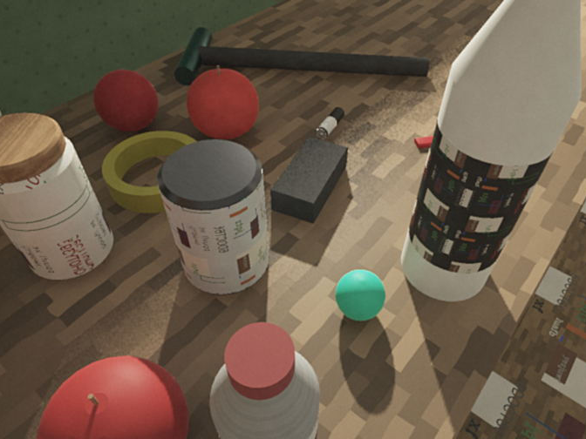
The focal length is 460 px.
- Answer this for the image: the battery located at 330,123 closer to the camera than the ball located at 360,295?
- no
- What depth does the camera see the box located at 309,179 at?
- It's about 0.444 m away.
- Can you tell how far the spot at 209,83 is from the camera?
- Around 0.483 m.
